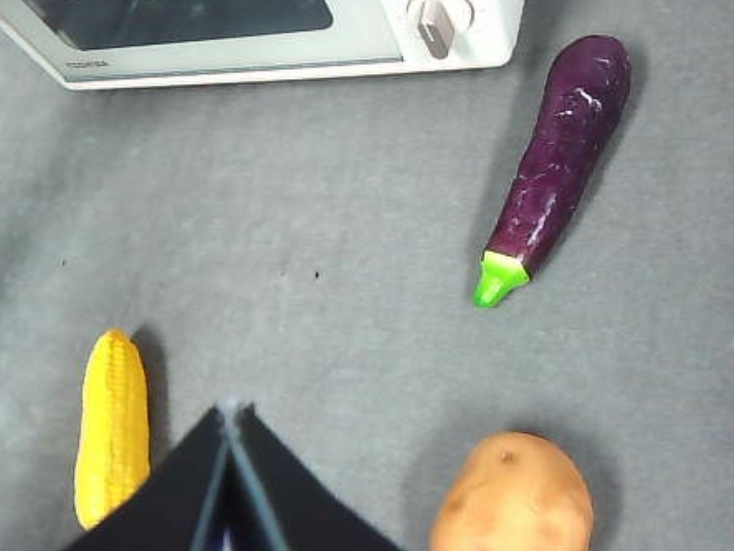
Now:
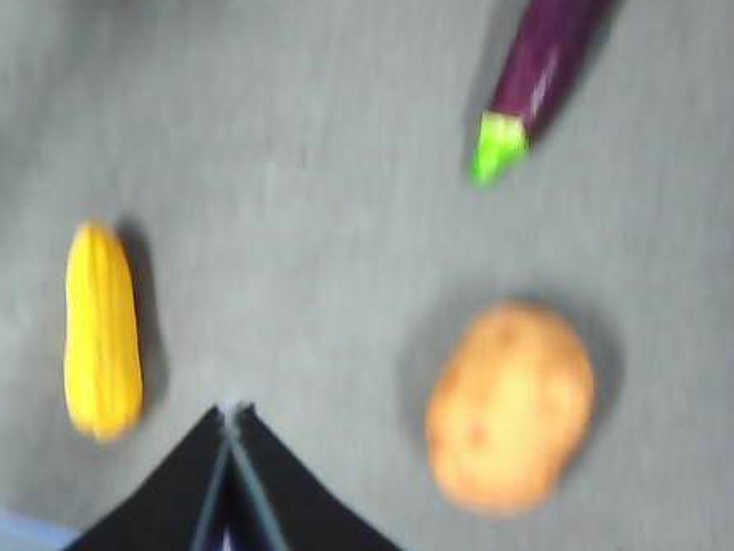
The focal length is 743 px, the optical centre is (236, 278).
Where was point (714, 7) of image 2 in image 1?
[701, 160]
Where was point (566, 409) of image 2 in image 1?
[566, 536]
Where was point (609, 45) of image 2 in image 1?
[603, 190]
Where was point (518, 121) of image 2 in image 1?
[518, 255]
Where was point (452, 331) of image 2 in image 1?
[456, 453]
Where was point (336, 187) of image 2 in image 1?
[346, 306]
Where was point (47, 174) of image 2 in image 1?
[69, 278]
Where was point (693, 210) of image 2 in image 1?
[685, 348]
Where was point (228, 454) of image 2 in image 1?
on the gripper
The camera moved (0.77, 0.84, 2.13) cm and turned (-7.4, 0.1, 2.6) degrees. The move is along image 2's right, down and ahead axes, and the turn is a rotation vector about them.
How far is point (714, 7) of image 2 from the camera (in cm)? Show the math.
Match in image 1: (701, 160)
Lens distortion: small
Without the rotation = (701, 160) rotated by (7.4, -0.1, -2.6) degrees = (706, 37)
Disparity in y = 37 - 7 = 30 px
Pixels from centre = 37 - 278 = -241 px
Depth = (focal length * move down - pixels from centre * move ahead) / disparity = (743 * 0.84 - (-241) * 2.13) / 30 = (624.12 - (-513.33)) / 30 = 1137.45 / 30 = 37.9 cm
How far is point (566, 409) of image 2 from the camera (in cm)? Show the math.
Match in image 1: (566, 536)
Lens distortion: small
Without the rotation = (566, 536) rotated by (7.4, -0.1, -2.6) degrees = (562, 418)
Disparity in y = 418 - 409 = 9 px, too small to triangulate
Depth ~ 31.5 cm
